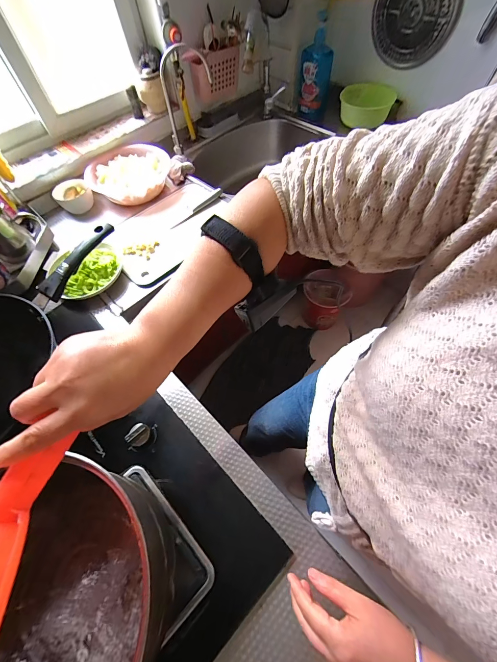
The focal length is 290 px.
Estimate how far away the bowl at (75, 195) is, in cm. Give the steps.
Endpoints: (52, 197), (93, 197)
True size ≈ 13.8 cm
Apparent size = 93 - 52 = 41 px
Distance = focal length · true size / apparent size = 290 · 13.8 / 41 = 97.6 cm
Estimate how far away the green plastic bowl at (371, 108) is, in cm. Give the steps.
Endpoints: (339, 98), (397, 98)
True size ≈ 22.3 cm
Apparent size = 397 - 339 = 58 px
Distance = focal length · true size / apparent size = 290 · 22.3 / 58 = 111.5 cm
